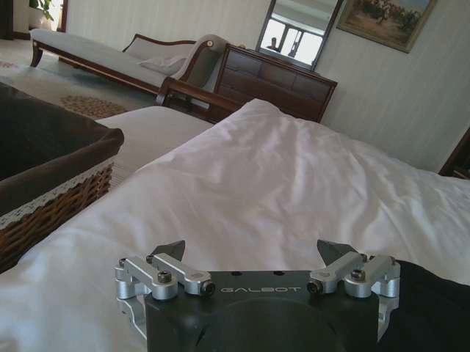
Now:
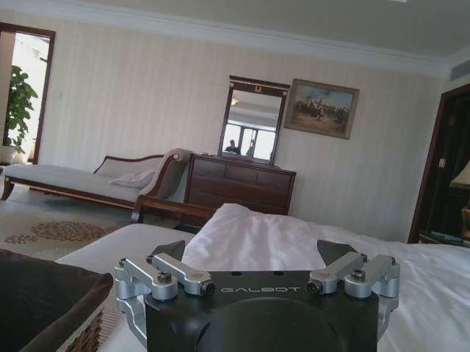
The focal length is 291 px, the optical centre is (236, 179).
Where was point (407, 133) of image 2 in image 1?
out of view
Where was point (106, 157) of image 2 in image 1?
[136, 35]
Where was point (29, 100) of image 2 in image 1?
out of view
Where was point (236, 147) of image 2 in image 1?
[276, 47]
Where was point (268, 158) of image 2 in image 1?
[309, 63]
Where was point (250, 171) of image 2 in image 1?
[288, 74]
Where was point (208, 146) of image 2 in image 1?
[246, 39]
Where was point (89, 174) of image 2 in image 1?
[117, 52]
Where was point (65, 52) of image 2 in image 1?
out of view
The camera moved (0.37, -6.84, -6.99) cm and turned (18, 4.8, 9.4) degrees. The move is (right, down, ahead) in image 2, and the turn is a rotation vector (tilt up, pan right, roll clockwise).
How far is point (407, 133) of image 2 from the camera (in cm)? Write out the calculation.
In image 1: out of view, so can't triangulate
Depth by eye ≈ 341.1 cm
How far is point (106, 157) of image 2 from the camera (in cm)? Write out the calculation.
In image 1: (136, 35)
Lens distortion: small
Corrected for the turn = (136, 35) rotated by (-18, -4.8, -9.4) degrees = (104, 152)
Parallax in y = 152 − 157 = -5 px, too small to triangulate
Depth by eye ≈ 357.8 cm
